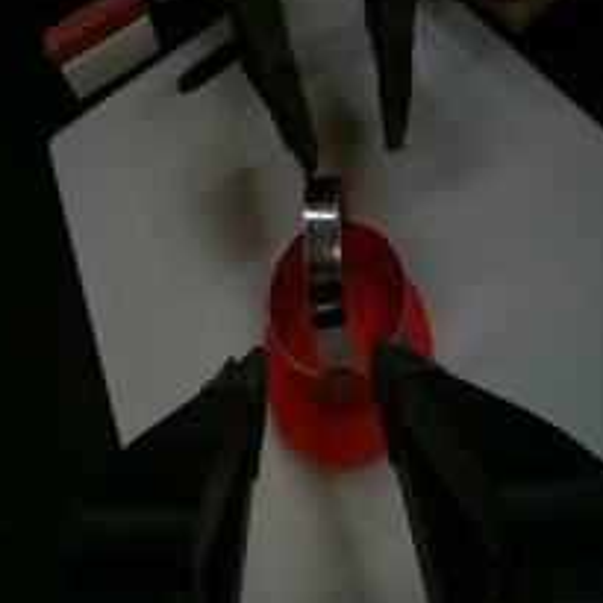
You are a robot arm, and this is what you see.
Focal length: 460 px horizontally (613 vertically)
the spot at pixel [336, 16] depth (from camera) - 31.3cm
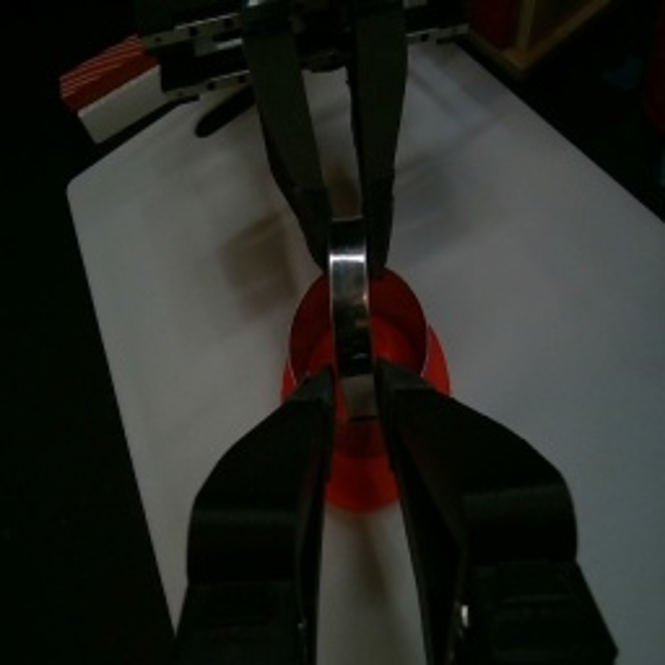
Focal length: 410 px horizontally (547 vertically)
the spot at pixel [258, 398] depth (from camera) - 19.6cm
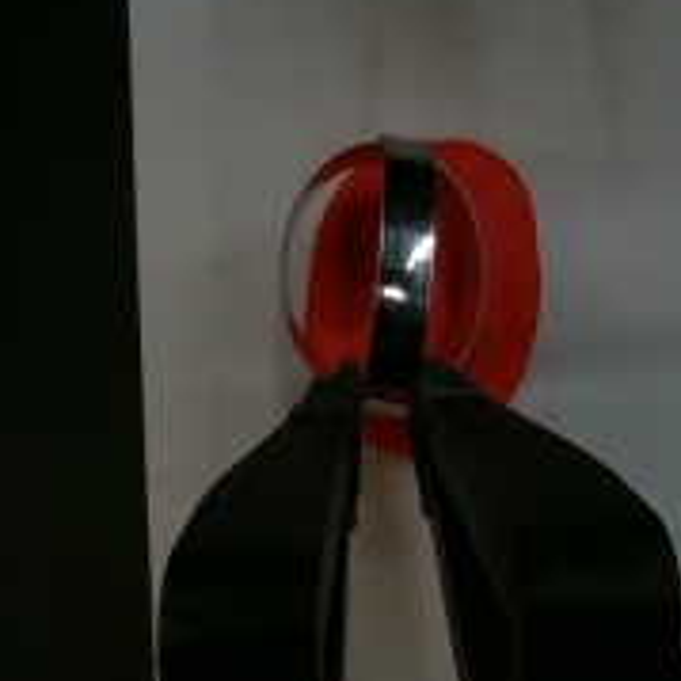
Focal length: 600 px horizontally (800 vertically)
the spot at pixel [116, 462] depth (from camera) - 23.2cm
